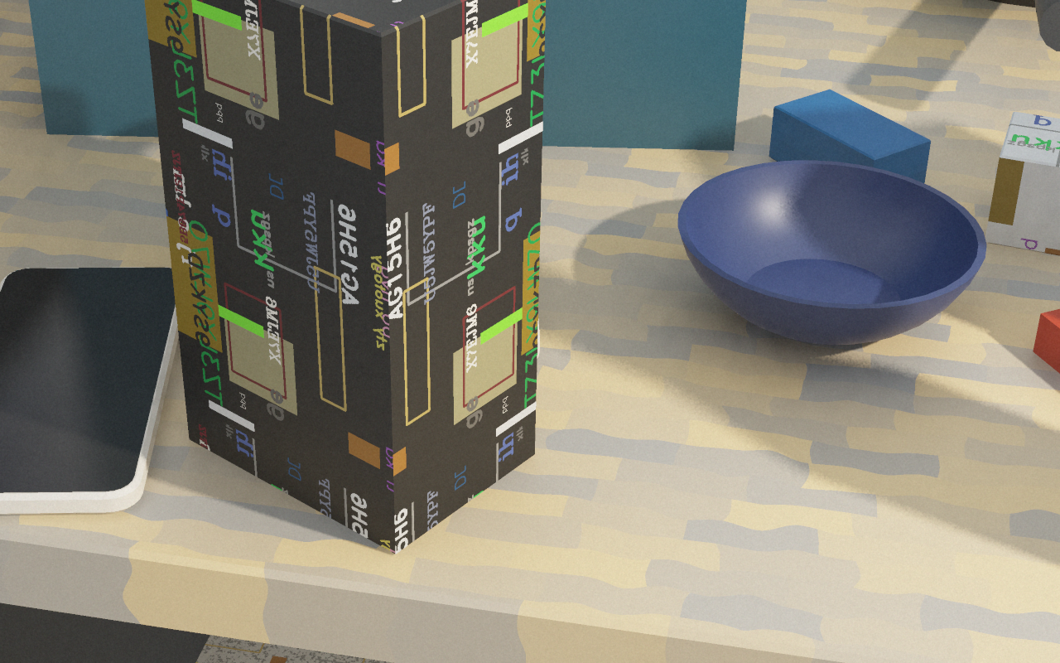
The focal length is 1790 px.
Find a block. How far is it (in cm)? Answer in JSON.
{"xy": [845, 136], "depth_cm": 73.8}
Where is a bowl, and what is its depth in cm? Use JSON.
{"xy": [830, 249], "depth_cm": 69.4}
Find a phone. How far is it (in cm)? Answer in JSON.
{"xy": [82, 385], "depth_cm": 60.2}
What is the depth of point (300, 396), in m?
0.539
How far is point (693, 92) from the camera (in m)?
0.766
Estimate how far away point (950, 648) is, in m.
0.511
